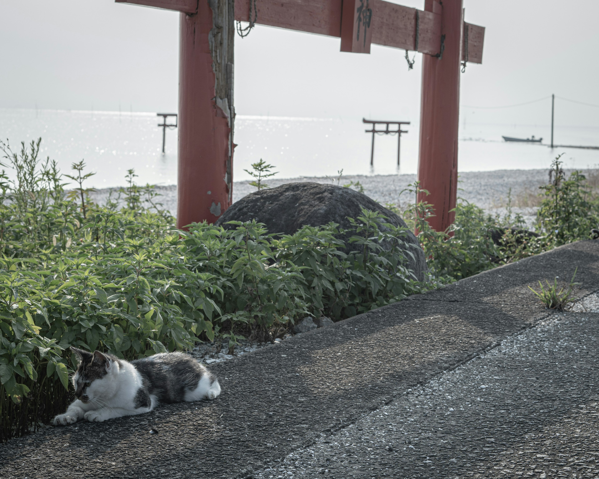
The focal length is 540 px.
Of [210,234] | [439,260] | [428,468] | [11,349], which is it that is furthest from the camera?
[439,260]

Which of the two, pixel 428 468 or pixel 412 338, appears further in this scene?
pixel 412 338

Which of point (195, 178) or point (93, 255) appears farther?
point (195, 178)

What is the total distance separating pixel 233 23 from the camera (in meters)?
5.39

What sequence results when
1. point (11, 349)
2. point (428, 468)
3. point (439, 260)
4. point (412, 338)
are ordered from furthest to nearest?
1. point (439, 260)
2. point (412, 338)
3. point (11, 349)
4. point (428, 468)

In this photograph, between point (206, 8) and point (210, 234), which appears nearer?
point (210, 234)

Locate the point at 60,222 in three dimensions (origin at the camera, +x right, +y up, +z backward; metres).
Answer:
(-1.99, 0.14, -4.51)

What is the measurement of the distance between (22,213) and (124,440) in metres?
3.36

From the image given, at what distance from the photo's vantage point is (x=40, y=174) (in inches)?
213

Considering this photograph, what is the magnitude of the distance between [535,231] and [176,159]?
29067 millimetres

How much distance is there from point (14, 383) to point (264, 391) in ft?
3.64

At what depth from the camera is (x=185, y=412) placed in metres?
2.46

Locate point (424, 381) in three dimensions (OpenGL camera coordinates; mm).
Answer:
(640, -729, -2770)

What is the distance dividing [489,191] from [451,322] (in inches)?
596

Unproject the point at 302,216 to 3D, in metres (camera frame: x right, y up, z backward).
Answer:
(0.03, 0.20, -4.80)

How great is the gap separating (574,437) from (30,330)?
7.91ft

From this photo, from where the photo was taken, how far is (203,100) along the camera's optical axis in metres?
5.33

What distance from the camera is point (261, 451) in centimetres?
211

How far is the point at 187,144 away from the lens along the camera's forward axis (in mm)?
5449

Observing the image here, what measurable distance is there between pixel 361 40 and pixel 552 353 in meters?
4.63

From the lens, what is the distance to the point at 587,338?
344 centimetres

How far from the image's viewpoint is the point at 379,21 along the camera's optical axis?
6.82 metres

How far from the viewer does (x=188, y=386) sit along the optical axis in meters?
2.57
